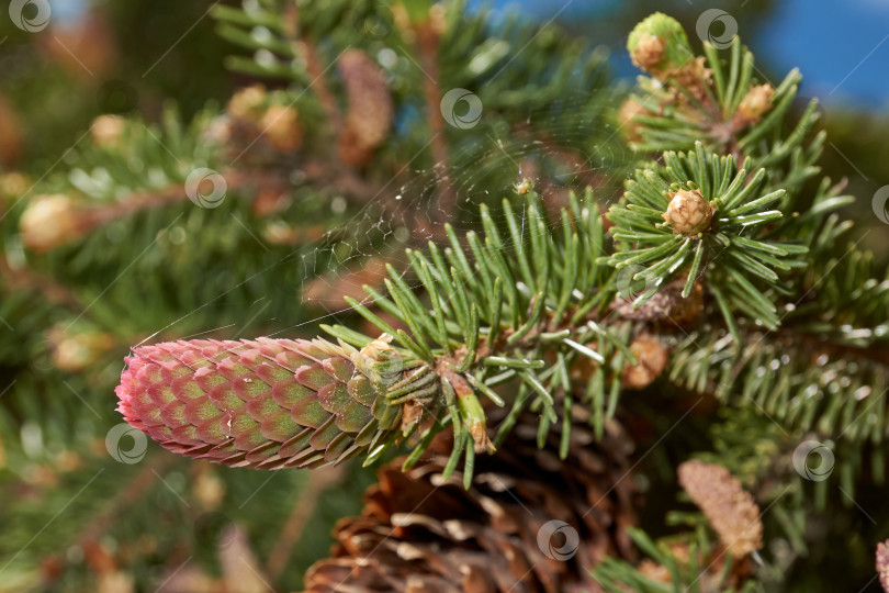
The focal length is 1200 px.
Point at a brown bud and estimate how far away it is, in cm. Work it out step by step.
Position in the image: (363, 108)
Endpoints: (362, 165), (363, 52)
Apparent size = sqrt((363 - 362)^2 + (165 - 52)^2) = 113 px
Actual size: about 2.7 cm
Distance = focal length * actual size / apparent size = 1200 * 2.7 / 113 = 28.7 cm
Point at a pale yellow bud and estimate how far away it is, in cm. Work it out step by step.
Position in the image: (49, 222)
Endpoints: (22, 235), (78, 210)
Apparent size = sqrt((78 - 22)^2 + (235 - 210)^2) = 61 px
Actual size: about 1.6 cm
Distance = focal length * actual size / apparent size = 1200 * 1.6 / 61 = 31.5 cm
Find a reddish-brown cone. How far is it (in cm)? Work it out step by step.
Position in the image: (261, 400)
Endpoints: (119, 395), (402, 406)
Apparent size = sqrt((402 - 119)^2 + (406 - 395)^2) = 283 px
Actual size: about 4.3 cm
Distance = focal length * actual size / apparent size = 1200 * 4.3 / 283 = 18.2 cm
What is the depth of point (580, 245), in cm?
20.9
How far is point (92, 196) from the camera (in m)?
0.309
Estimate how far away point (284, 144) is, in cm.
30.0
